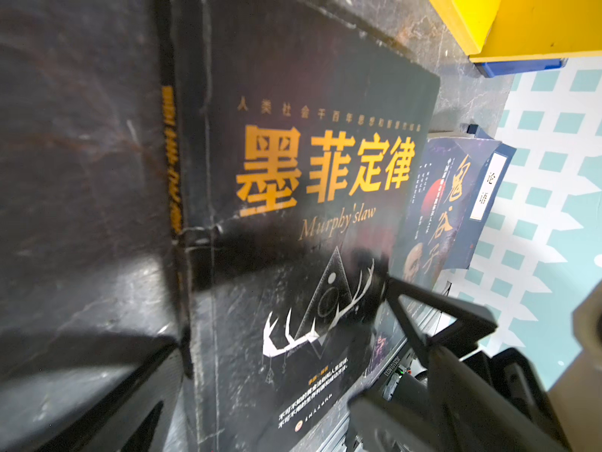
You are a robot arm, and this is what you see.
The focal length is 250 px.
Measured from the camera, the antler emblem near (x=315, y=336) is 5.8 inches away.
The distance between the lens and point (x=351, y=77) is 4.0 inches.
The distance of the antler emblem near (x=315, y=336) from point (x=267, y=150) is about 4.2 inches.
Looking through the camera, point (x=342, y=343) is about 7.0 inches away.
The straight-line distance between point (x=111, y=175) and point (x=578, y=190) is 24.6 inches.
